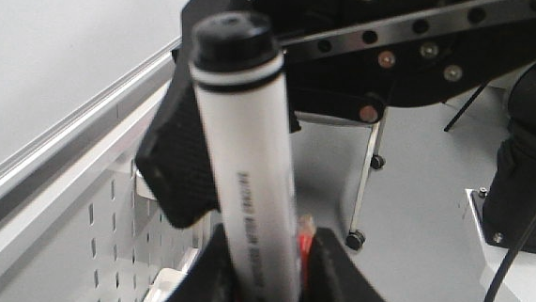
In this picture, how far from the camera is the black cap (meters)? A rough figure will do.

roughly 0.07 metres

